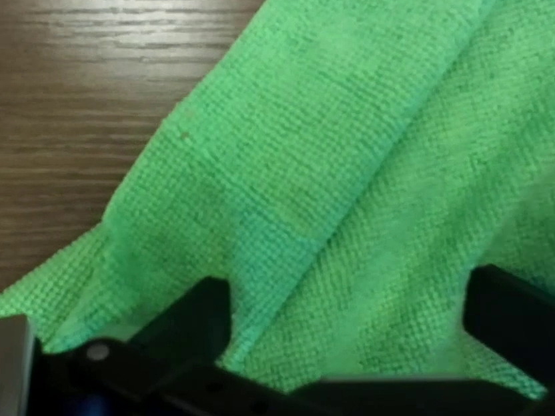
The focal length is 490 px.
Question: What depth would a depth sensor at the camera report for pixel (x=20, y=283)?
[A] 6.5cm
[B] 14.1cm
Answer: [B]

Question: From the camera, how far is pixel (x=49, y=203)?
[A] 14.9cm
[B] 6.1cm
[C] 9.5cm
Answer: [A]

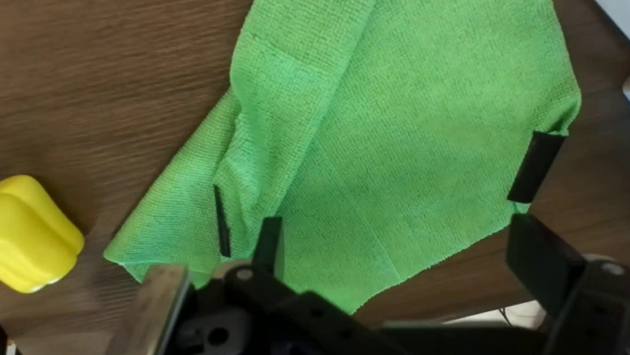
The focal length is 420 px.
Question: What depth would a depth sensor at the camera report for pixel (x=363, y=121)?
[A] 25.3cm
[B] 13.6cm
Answer: [A]

Question: From the camera, how far is pixel (x=551, y=1)?
[A] 23.0cm
[B] 11.0cm
[C] 5.3cm
[D] 47.9cm
Answer: [A]

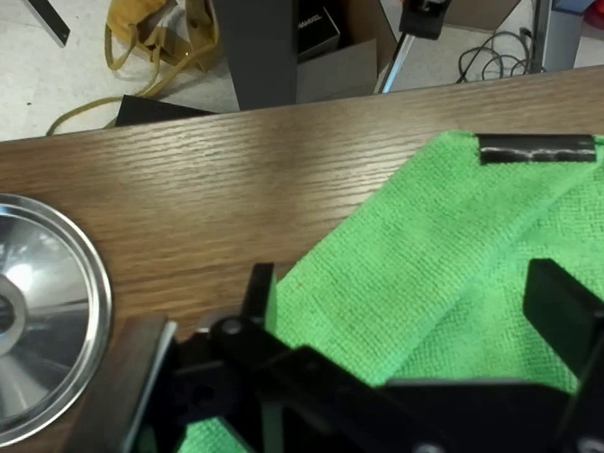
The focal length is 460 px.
Question: What depth would a depth sensor at the camera report for pixel (x=38, y=345)?
[A] 19.3cm
[B] 11.0cm
Answer: [A]

Question: From the camera, how far is pixel (x=65, y=257)?
[A] 10.9cm
[B] 3.3cm
[C] 19.8cm
[D] 6.0cm
Answer: [C]

